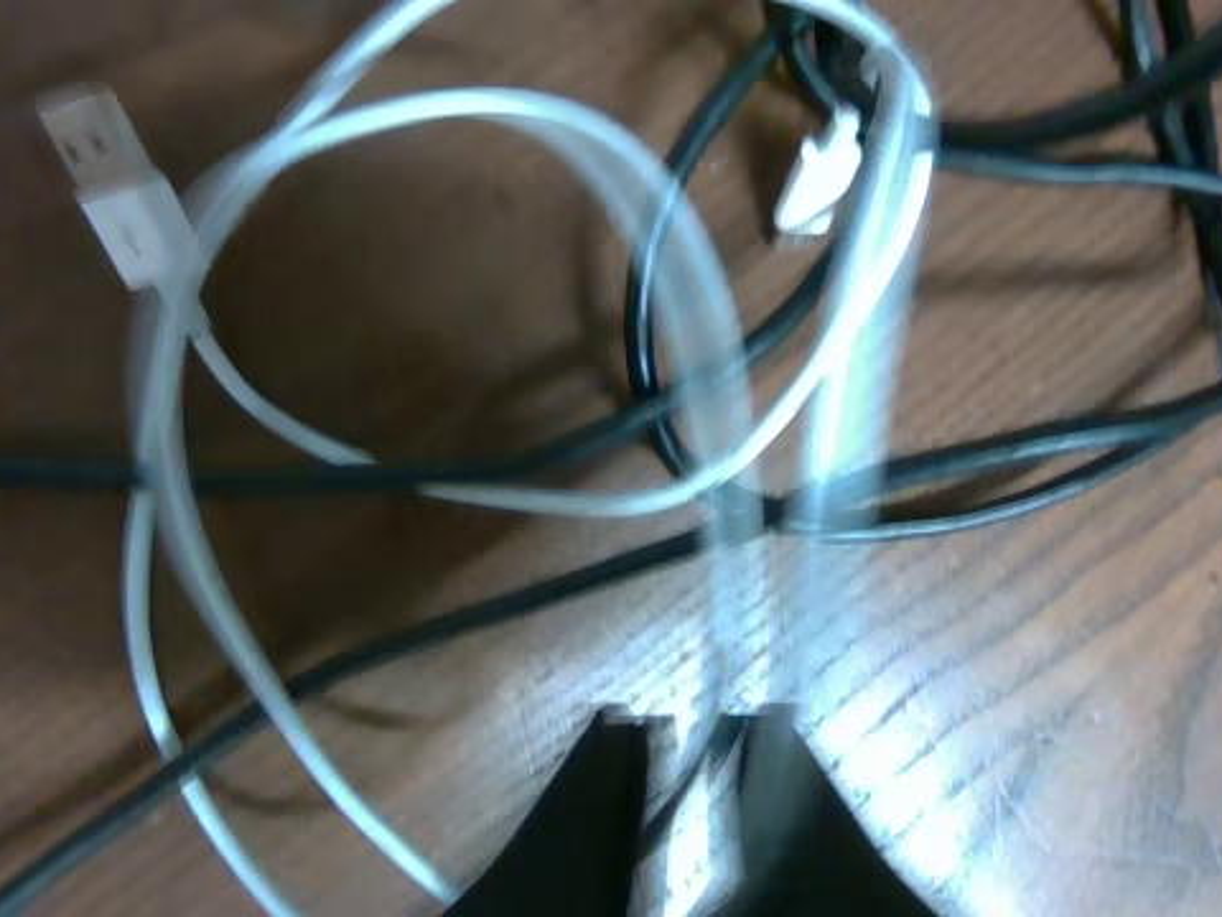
Q1. Find the true width of the white plug at 123,192.
A1. 1.2 centimeters

Q2. Along its longest axis, how long is the white plug at 123,192?
Options: 3.2 centimeters | 6.7 centimeters
A2. 3.2 centimeters

